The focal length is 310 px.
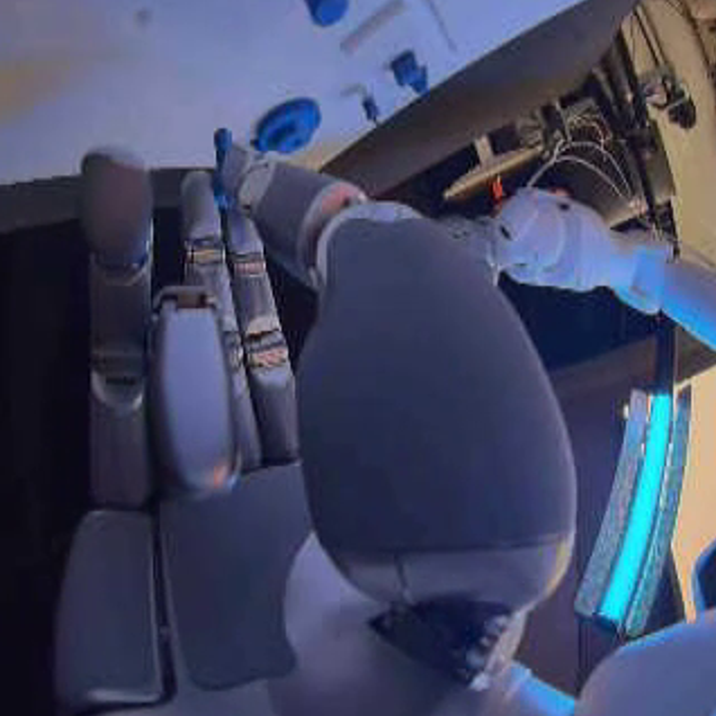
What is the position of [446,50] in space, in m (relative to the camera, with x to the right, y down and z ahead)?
(0.092, -0.221, 0.214)

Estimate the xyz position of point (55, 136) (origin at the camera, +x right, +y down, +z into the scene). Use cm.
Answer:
(-17.9, -9.7, 9.8)

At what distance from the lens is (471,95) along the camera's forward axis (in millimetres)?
354

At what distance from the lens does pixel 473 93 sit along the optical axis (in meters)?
0.346

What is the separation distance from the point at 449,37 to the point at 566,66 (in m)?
0.361

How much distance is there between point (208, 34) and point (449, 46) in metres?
0.214

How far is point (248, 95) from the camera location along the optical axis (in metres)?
0.175

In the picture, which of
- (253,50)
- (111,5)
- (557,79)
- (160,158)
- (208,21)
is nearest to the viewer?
(111,5)

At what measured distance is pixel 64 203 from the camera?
0.523ft

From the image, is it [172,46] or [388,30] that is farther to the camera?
[388,30]

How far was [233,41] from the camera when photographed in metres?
0.120

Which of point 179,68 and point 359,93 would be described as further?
point 359,93

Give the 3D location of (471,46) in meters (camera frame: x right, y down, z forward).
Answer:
(0.122, -0.233, 0.219)

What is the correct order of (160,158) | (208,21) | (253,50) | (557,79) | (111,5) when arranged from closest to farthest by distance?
(111,5) < (208,21) < (253,50) < (160,158) < (557,79)

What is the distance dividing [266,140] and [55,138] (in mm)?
173

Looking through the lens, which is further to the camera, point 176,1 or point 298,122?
point 298,122

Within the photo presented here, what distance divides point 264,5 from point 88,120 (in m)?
0.121

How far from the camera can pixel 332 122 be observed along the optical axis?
0.275 m

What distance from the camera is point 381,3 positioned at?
0.138m

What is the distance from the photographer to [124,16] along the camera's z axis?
6.9 cm

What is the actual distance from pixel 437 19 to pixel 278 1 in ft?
0.431

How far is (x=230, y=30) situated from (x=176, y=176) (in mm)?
157

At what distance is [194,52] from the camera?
11.3 centimetres
